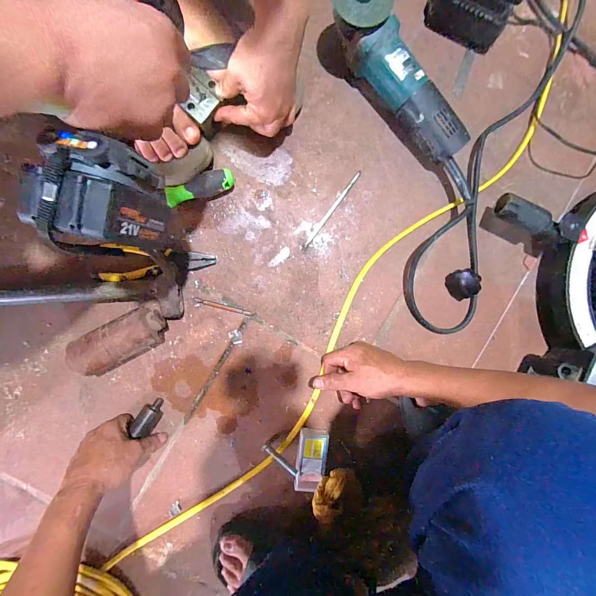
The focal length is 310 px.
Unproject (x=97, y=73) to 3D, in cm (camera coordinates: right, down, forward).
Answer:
(-14.2, -15.8, 22.0)

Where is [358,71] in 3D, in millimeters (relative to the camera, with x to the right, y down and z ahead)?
(90, -338, 465)

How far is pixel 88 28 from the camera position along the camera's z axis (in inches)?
8.25

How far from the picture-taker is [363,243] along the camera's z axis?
1.658ft

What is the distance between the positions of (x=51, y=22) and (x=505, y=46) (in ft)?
2.092

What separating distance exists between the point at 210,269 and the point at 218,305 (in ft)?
0.187

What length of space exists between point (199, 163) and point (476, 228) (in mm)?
445

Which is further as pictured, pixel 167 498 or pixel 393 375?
pixel 167 498

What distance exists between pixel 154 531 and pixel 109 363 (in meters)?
0.277

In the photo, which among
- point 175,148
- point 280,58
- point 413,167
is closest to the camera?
point 280,58

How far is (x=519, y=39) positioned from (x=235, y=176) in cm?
52.3

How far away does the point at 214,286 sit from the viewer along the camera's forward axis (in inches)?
19.33

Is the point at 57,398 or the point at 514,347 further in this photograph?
the point at 514,347

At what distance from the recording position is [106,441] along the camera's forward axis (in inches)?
15.86

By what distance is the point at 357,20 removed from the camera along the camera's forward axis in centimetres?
42.7

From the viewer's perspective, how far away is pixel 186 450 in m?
0.491

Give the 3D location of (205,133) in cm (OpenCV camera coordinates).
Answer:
(-13.7, -24.5, 46.5)

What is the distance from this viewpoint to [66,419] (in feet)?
1.573

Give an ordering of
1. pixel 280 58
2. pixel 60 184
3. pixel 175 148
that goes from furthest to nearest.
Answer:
1. pixel 175 148
2. pixel 280 58
3. pixel 60 184

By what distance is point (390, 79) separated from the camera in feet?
1.487

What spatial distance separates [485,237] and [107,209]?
1.747ft

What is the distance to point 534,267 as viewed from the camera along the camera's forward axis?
1.706 ft
